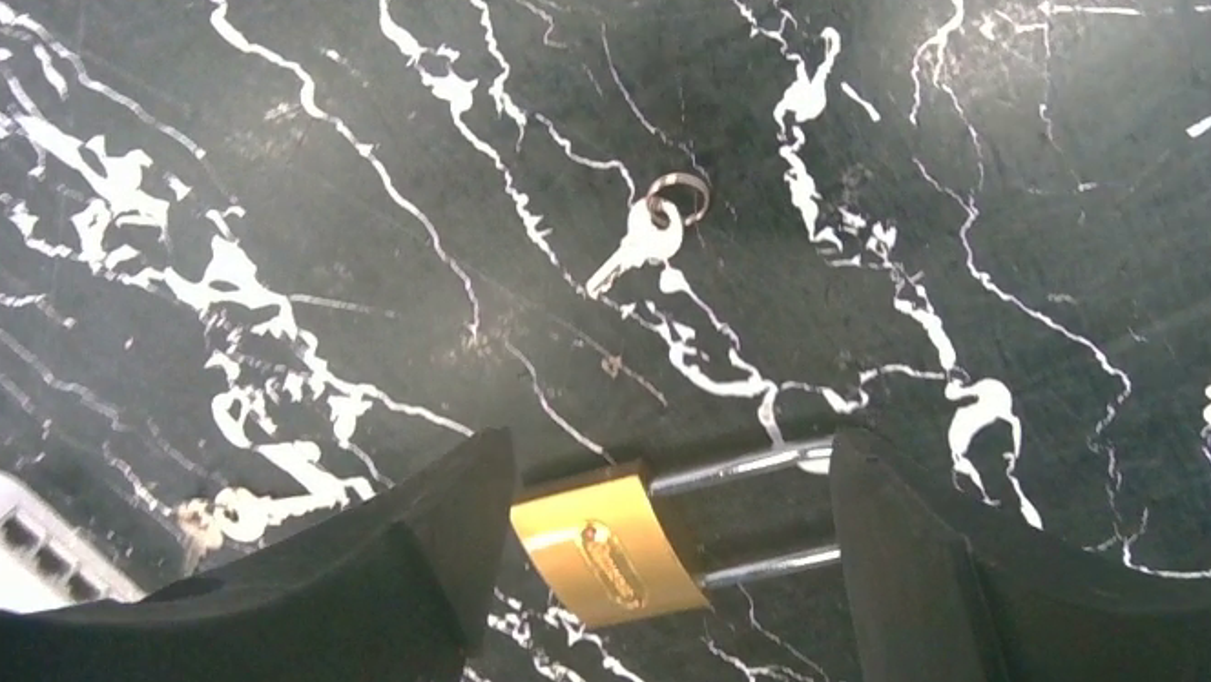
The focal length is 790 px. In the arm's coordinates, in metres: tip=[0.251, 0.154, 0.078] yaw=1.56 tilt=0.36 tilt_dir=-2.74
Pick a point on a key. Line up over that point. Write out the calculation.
Key: pixel (650, 241)
Where the gripper would land: (685, 282)
Gap right in the image: about -0.009 m
Gap up in the image: about 0.012 m
Image right, in the arm's axes = (cos(yaw), sin(yaw)) = (cos(1.56), sin(1.56)) = (0.011, 1.000)
Image up, in the arm's axes = (-sin(yaw), cos(yaw)) = (-1.000, 0.011)
Move = gap right * image right + gap up * image up = -0.009 * (0.011, 1.000) + 0.012 * (-1.000, 0.011) = (-0.012, -0.009) m
Goal = tip + move = (0.251, 0.154) + (-0.012, -0.009) = (0.239, 0.145) m
Distance to move = sqrt((-0.012)^2 + (-0.009)^2) = 0.015 m
Lined up already (within 0.02 m)? 0.015 < 0.02, so yes
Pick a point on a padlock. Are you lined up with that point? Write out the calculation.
Padlock: pixel (602, 547)
Where the gripper would land: (685, 282)
Gap right in the image: about -0.023 m
Gap up in the image: about -0.082 m
Image right, in the arm's axes = (cos(yaw), sin(yaw)) = (cos(1.56), sin(1.56)) = (0.011, 1.000)
Image up, in the arm's axes = (-sin(yaw), cos(yaw)) = (-1.000, 0.011)
Move = gap right * image right + gap up * image up = -0.023 * (0.011, 1.000) + (-0.082) * (-1.000, 0.011) = (0.082, -0.024) m
Goal = tip + move = (0.251, 0.154) + (0.082, -0.024) = (0.333, 0.130) m
Distance to move = sqrt(0.082^2 + (-0.024)^2) = 0.085 m
Lined up (within 0.02 m)? 0.085 >= 0.02, so no
